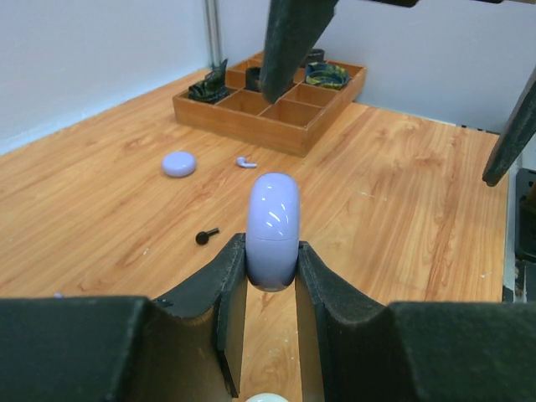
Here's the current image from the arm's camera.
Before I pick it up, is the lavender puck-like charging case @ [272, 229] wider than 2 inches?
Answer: No
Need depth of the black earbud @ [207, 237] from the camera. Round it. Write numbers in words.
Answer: Fifteen inches
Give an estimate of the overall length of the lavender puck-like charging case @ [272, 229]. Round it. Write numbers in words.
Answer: Two inches
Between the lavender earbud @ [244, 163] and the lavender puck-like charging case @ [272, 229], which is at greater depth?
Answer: The lavender earbud
